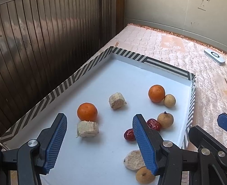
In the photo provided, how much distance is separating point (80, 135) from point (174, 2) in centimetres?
80.8

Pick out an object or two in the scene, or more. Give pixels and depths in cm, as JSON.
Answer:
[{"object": "shallow tray", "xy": [150, 62], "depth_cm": 31.8}]

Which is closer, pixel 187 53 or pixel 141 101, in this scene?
pixel 141 101

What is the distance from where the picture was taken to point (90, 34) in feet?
1.838

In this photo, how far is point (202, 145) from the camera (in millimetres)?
96

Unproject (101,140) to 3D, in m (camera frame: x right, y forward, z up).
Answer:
(-0.017, 0.199, -0.072)

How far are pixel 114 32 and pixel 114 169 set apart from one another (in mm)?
731

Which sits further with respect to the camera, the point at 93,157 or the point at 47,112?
the point at 47,112

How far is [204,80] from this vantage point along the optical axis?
325mm

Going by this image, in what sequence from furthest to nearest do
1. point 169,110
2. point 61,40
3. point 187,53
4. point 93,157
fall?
point 187,53, point 61,40, point 169,110, point 93,157

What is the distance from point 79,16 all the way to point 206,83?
0.471 metres

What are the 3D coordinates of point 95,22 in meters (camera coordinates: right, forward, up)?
(-0.076, 0.567, 0.315)

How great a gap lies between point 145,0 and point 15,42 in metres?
0.723

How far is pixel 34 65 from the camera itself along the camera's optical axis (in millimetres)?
317

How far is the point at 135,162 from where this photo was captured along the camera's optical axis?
160mm

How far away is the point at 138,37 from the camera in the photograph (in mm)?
503

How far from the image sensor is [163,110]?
245mm

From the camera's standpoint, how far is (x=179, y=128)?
21.8 cm
